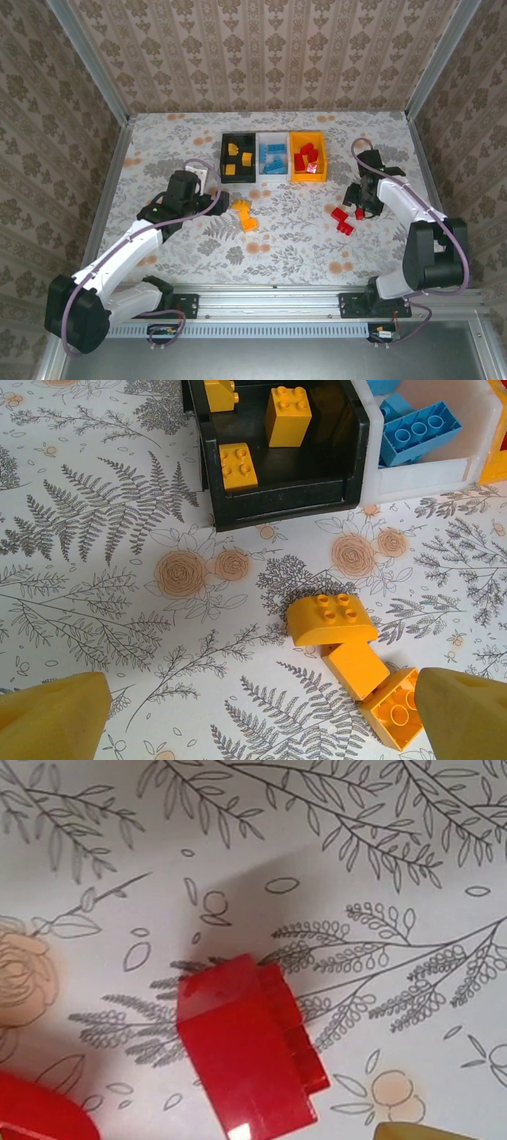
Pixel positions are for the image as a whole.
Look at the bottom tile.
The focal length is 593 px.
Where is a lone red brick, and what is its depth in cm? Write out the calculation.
Pixel: (245, 1052)
Opposite edges: (214, 965), (285, 1133)
Size in the image = √((285 - 214)² + (1133 - 965)²) = 182 px
Actual size ≈ 4.1 cm
Depth = focal length × actual size / size in the image = 593 × 4.1 / 182 = 13.4 cm
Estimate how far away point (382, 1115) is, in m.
0.155
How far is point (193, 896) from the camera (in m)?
0.144
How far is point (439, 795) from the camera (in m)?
0.138
